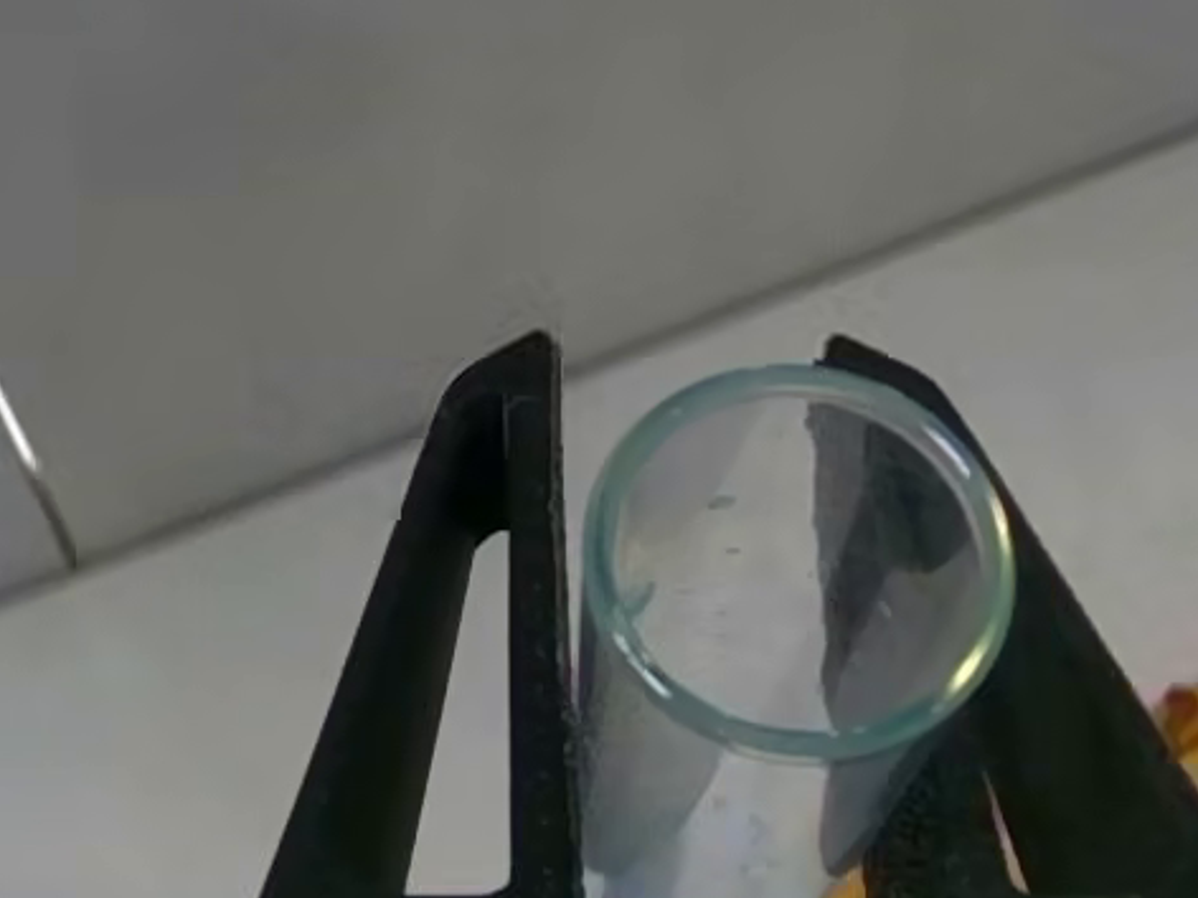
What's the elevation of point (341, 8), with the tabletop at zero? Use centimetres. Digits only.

15.8

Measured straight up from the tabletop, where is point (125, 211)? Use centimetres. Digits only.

12.3

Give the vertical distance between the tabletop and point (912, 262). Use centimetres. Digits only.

0.0

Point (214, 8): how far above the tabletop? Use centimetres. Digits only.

16.8

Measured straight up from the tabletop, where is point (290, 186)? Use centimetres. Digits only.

11.5

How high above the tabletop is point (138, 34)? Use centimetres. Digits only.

16.8

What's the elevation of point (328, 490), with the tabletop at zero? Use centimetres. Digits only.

0.0

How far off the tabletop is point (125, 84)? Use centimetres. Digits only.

15.7

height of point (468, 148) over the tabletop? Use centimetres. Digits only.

10.8

